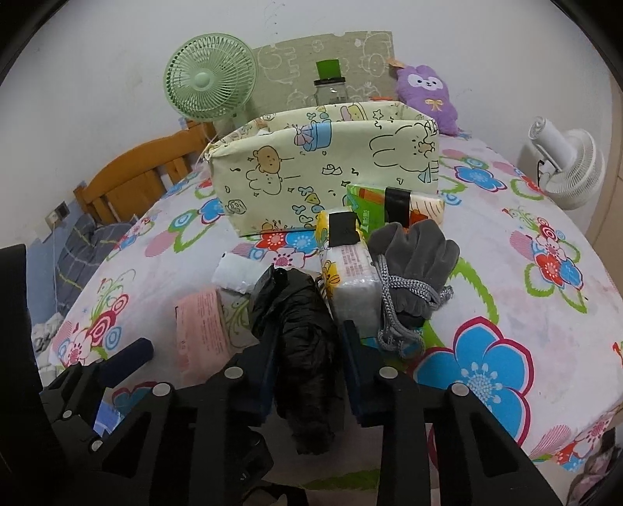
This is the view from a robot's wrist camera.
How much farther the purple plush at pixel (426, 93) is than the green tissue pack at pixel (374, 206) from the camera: 23.5 cm.
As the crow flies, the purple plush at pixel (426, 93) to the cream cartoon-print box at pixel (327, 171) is 46.1 cm.
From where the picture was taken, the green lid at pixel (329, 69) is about 38.9 cm away.
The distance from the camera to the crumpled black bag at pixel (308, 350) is 9.6 cm.
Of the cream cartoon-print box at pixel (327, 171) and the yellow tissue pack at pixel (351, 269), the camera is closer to the yellow tissue pack.
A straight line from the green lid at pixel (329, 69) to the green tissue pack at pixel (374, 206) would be 45.0 cm long.
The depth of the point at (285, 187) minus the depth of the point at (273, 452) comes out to 9.3 cm.
